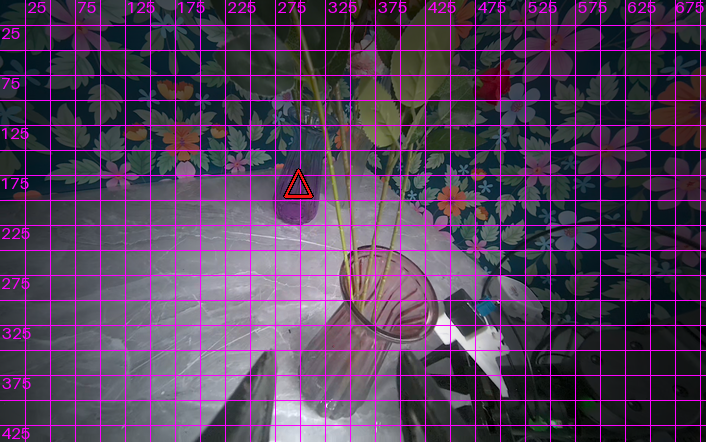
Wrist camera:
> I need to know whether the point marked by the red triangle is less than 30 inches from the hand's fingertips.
yes
